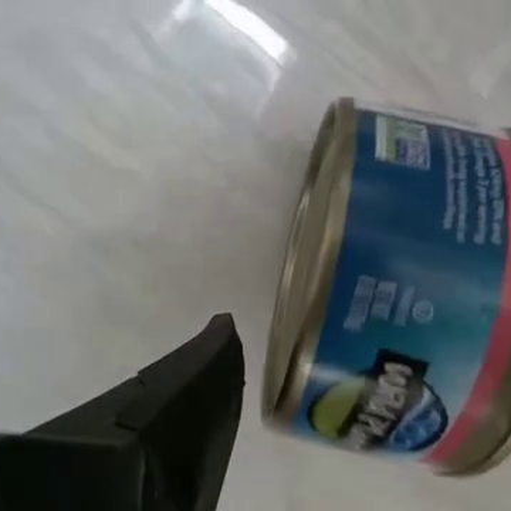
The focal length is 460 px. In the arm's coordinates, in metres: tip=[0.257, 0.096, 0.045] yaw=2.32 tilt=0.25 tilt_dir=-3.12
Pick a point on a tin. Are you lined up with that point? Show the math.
Tin: pixel (425, 284)
Where the gripper would land: (366, 336)
Error right in the picture ≈ 0.001 m
Error up in the picture ≈ 0.021 m
Picture right, in the arm's axes = (cos(yaw), sin(yaw)) = (cos(2.32), sin(2.32)) = (-0.681, 0.732)
Picture up, in the arm's axes = (-sin(yaw), cos(yaw)) = (-0.732, -0.681)
Move = error right * picture right + error up * picture up = 0.001 * (-0.681, 0.732) + 0.021 * (-0.732, -0.681) = (-0.016, -0.014) m
Target = tip + move = (0.257, 0.096) + (-0.016, -0.014) = (0.241, 0.082) m
Distance to move = sqrt((-0.016)^2 + (-0.014)^2) = 0.021 m
Lined up (within 0.02 m)? 0.021 >= 0.02, so no
